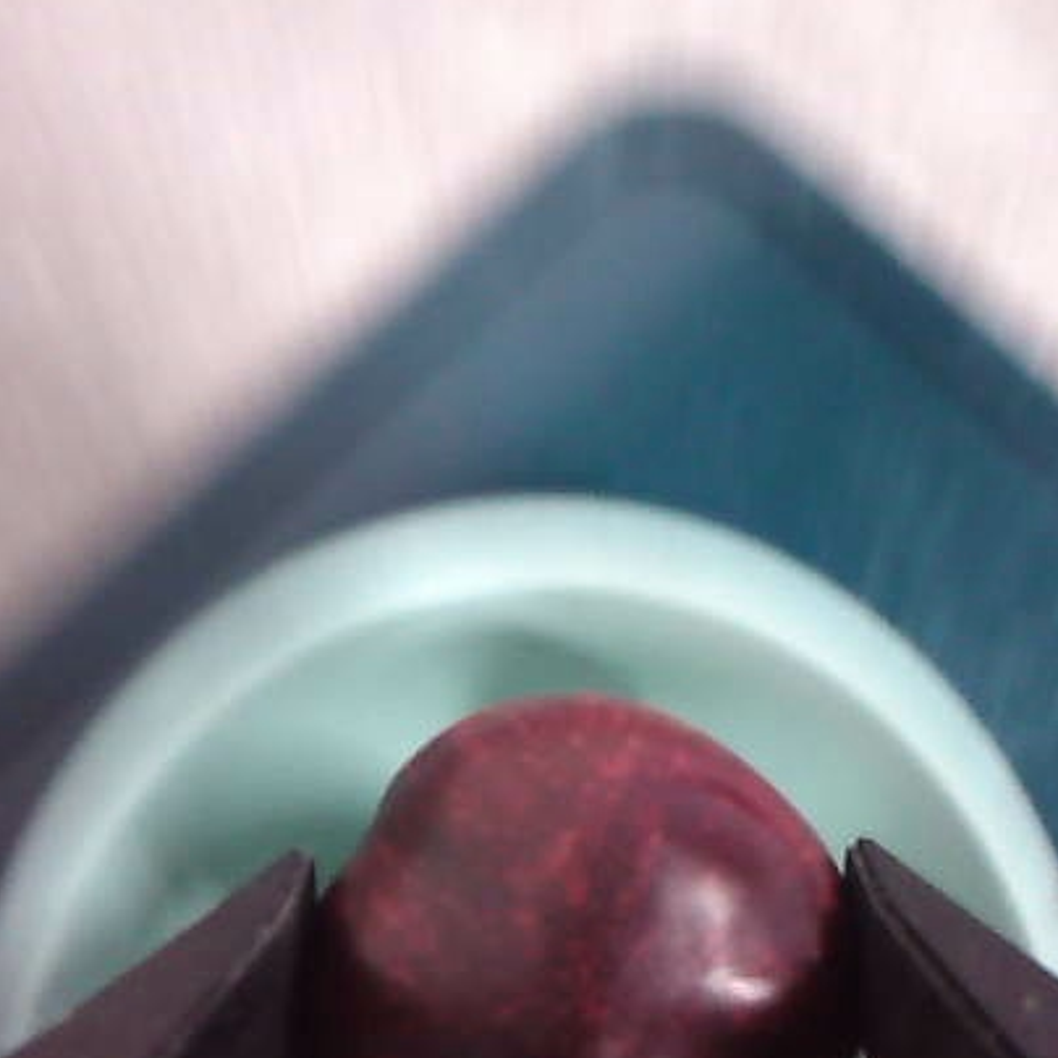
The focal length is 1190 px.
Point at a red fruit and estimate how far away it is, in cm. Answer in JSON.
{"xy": [580, 1001], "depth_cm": 9.6}
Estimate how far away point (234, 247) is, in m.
0.218
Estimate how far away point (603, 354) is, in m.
0.218
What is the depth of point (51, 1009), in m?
0.178
